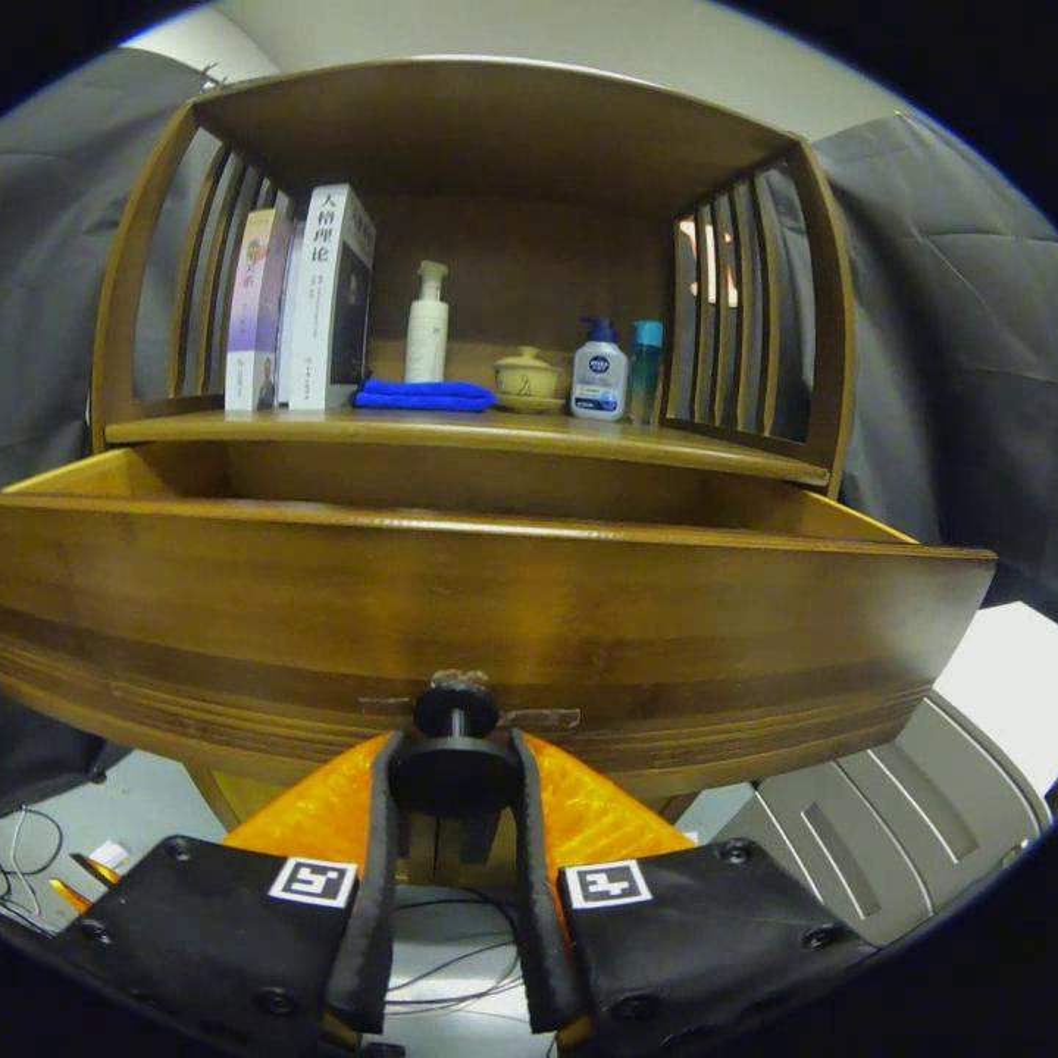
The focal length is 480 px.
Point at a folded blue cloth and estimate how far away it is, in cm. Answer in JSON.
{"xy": [423, 397], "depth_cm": 43.2}
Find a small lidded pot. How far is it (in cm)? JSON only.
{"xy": [529, 379], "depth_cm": 46.9}
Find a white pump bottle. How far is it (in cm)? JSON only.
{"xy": [428, 325], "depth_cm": 45.7}
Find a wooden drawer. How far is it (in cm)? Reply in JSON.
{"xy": [459, 617], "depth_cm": 13.3}
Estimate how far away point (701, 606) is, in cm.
13.2
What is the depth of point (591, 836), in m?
0.079
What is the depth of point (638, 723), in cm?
14.8
